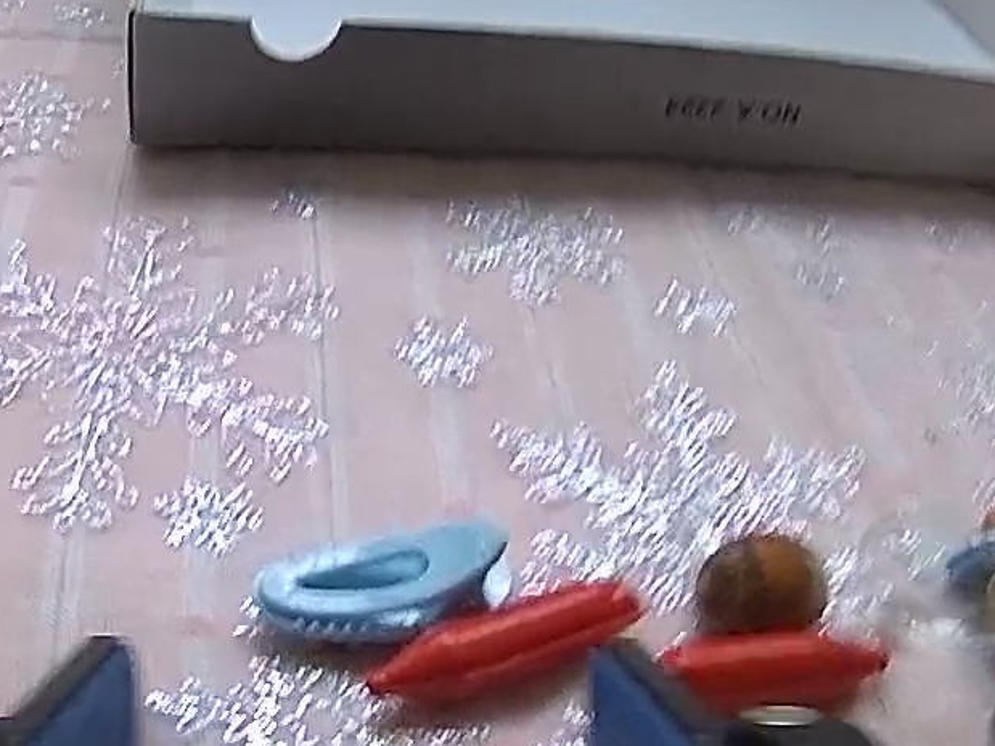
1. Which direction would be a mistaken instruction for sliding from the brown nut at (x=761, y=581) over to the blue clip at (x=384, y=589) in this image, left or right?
Right.
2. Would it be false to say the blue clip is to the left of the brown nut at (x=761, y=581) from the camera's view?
No.
